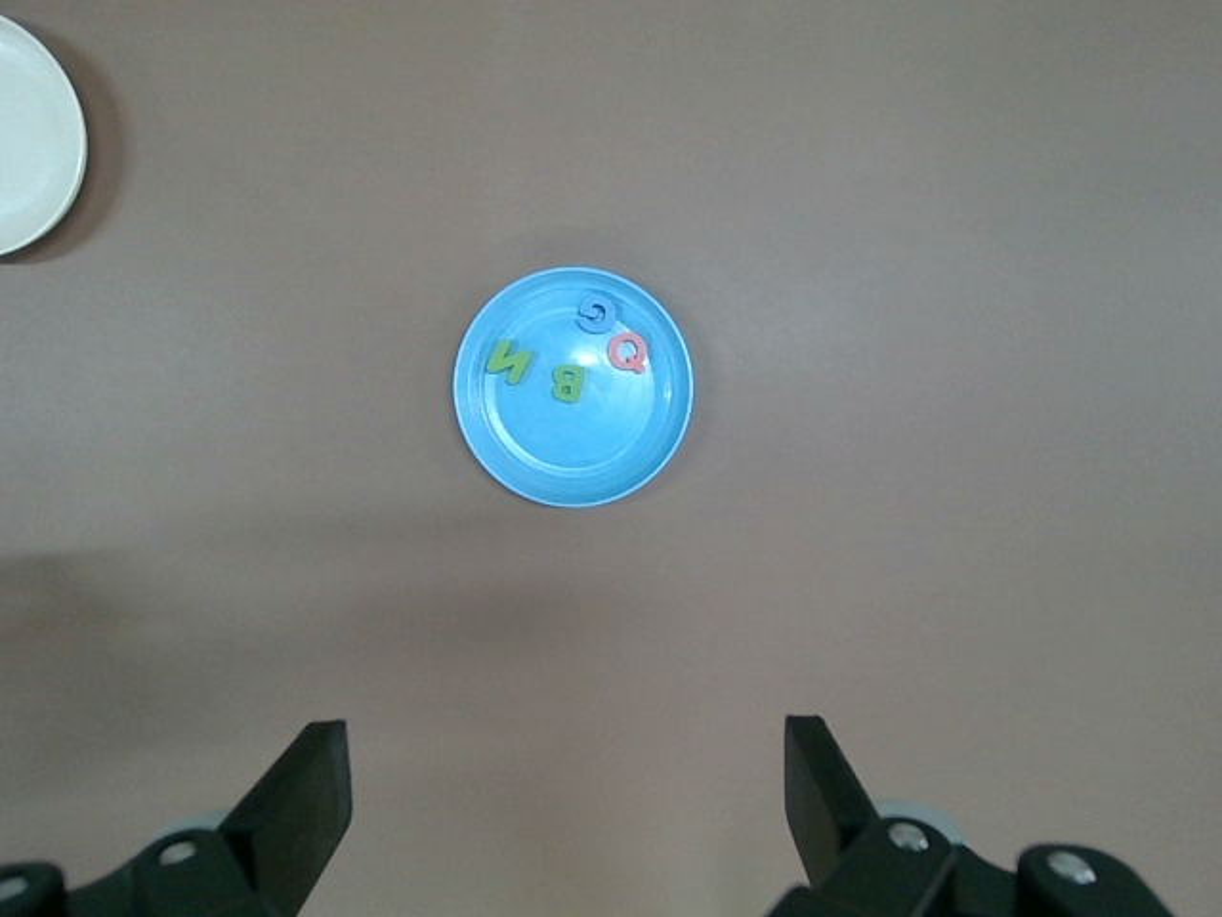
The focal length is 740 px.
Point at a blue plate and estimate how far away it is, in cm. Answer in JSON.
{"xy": [575, 363], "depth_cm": 63.1}
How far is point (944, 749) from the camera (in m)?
0.66
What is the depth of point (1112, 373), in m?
0.63
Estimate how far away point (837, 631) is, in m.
0.65
